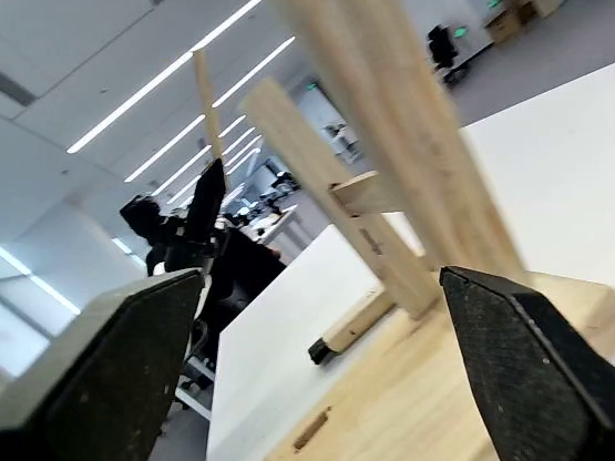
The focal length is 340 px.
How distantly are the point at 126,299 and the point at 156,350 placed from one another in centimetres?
1.4

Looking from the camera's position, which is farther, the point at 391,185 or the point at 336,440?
the point at 336,440

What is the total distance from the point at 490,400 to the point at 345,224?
20.4cm

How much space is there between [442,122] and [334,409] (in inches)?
8.90

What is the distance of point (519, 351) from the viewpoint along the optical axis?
0.062 meters

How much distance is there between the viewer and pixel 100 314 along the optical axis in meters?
0.065

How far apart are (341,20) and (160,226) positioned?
11.82 inches

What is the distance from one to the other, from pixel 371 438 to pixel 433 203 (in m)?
0.158

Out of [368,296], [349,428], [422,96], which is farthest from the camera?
[368,296]

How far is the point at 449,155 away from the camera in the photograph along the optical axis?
0.164 metres

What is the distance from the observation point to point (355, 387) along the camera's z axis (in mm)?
267

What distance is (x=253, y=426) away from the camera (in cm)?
40.2

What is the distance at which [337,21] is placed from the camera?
149mm

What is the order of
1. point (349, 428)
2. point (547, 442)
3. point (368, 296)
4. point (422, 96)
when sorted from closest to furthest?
point (547, 442) → point (422, 96) → point (349, 428) → point (368, 296)

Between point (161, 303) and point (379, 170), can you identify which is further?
point (379, 170)

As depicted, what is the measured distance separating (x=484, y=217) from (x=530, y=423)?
0.417ft

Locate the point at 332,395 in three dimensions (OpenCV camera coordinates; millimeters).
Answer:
(22, 143, 281)

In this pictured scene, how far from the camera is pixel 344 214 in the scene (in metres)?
0.272

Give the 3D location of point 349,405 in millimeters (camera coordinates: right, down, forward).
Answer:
(33, 138, 255)

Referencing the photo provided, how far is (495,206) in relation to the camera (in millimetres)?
170

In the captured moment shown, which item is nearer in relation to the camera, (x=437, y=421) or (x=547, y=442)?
(x=547, y=442)

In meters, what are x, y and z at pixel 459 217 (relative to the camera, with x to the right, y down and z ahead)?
(0.076, -0.006, 0.169)

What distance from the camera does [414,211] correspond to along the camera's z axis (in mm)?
169
